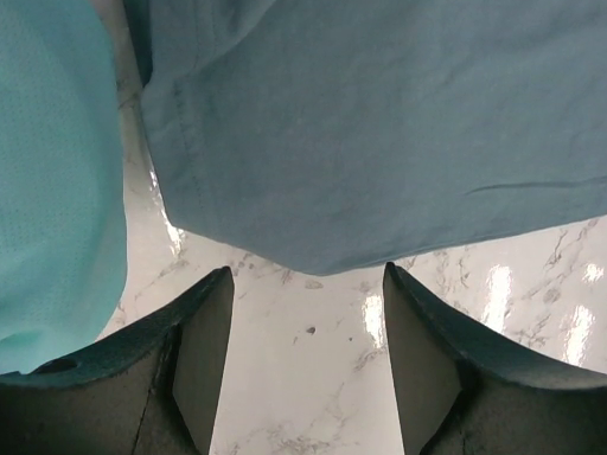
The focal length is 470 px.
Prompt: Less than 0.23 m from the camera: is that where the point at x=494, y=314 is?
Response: no

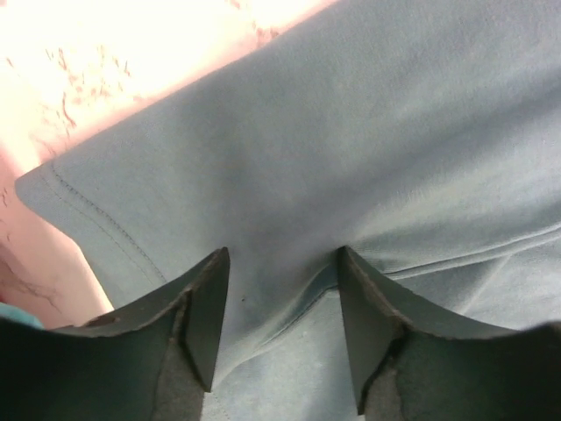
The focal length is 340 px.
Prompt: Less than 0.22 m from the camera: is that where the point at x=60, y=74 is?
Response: yes

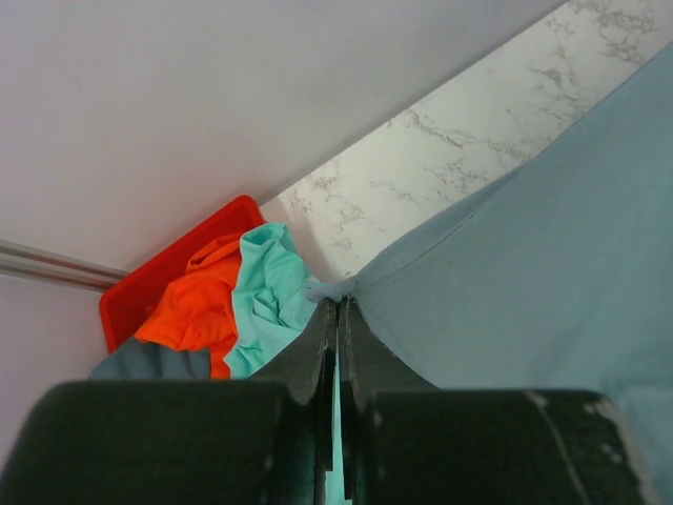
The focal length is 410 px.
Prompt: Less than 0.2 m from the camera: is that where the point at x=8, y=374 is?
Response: no

